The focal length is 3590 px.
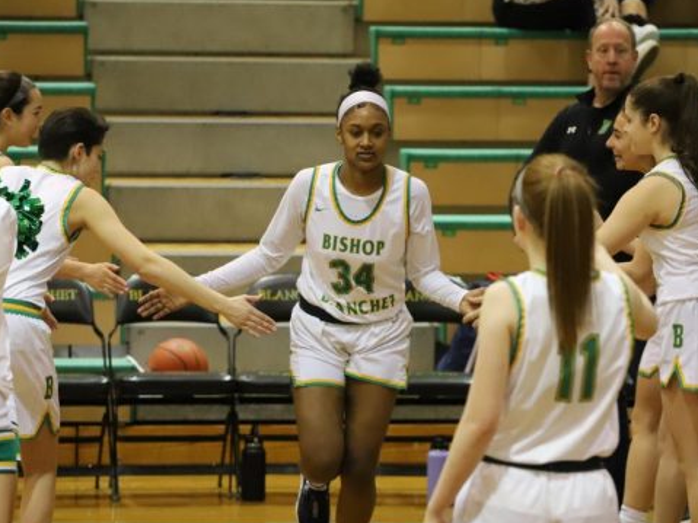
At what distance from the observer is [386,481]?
17750 millimetres

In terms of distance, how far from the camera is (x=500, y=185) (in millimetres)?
19941

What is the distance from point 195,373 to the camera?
16950 millimetres

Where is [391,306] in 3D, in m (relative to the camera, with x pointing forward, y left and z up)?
(12.15, -0.14, -0.15)

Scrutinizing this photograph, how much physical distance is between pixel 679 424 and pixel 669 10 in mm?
10822

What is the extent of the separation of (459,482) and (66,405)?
10.1 m

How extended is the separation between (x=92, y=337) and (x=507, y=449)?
1157cm

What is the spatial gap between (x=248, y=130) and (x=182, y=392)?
4.54m

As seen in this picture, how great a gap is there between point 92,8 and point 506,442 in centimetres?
1524

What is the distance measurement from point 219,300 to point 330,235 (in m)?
1.02

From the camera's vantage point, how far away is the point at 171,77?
71.7 feet

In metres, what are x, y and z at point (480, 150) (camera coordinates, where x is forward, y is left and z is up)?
(20.21, -0.74, 0.62)

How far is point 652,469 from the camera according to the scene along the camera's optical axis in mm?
13120

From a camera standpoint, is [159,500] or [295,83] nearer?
[159,500]

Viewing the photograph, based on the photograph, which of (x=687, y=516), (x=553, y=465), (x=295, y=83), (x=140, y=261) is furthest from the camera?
(x=295, y=83)

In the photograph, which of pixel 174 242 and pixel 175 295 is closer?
pixel 175 295

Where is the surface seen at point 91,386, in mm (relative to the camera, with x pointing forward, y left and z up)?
(16590, 1193, -580)

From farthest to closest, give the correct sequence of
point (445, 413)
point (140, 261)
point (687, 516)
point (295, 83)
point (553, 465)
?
1. point (295, 83)
2. point (445, 413)
3. point (687, 516)
4. point (140, 261)
5. point (553, 465)

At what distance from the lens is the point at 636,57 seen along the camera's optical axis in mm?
13715

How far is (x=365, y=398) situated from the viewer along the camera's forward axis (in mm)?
12062

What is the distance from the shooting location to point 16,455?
851 cm

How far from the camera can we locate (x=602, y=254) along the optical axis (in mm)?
8010

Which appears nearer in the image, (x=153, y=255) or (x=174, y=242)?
(x=153, y=255)
